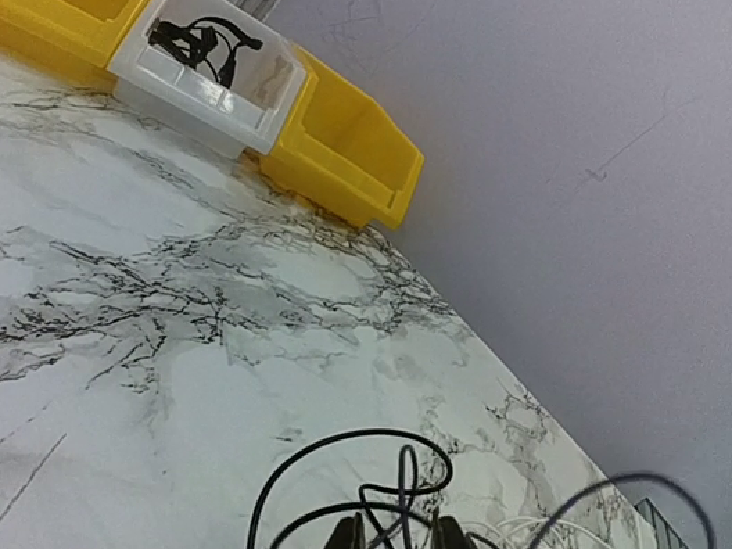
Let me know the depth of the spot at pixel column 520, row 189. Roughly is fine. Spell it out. Four hundred fifteen millimetres
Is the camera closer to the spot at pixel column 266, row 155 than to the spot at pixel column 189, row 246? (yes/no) No
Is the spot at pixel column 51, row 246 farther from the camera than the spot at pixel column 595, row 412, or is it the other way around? The spot at pixel column 595, row 412
